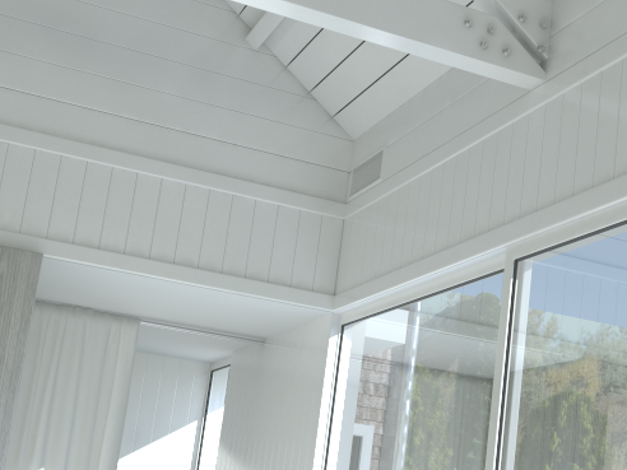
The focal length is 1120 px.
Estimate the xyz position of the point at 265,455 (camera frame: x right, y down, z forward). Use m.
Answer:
(-0.31, 1.43, 7.26)

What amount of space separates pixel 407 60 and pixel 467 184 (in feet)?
3.20

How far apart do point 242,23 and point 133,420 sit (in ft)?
12.4

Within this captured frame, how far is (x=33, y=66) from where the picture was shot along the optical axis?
6285 millimetres

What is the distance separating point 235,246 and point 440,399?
1823 millimetres

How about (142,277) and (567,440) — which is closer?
(567,440)

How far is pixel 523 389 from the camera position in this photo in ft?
14.2

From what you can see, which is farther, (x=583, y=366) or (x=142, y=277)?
(x=142, y=277)

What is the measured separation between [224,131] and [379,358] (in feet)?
5.36

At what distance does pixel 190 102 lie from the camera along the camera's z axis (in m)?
6.54

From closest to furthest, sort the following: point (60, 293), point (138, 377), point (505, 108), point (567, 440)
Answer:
1. point (567, 440)
2. point (505, 108)
3. point (60, 293)
4. point (138, 377)

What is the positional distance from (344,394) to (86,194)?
178cm

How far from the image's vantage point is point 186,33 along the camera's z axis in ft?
21.7

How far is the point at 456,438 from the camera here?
488 centimetres

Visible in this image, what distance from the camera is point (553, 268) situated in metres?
4.30

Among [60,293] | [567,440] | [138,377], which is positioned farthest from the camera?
[138,377]

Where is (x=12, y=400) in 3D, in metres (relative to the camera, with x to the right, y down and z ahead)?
(-1.51, 0.84, 5.82)

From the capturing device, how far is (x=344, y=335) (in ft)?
21.4

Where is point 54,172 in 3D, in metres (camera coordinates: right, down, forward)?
(-1.37, -0.33, 6.21)

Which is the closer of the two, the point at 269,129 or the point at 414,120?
the point at 414,120

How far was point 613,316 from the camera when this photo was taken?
151 inches

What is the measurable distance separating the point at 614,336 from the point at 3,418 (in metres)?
3.32

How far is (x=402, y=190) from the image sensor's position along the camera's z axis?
593 cm
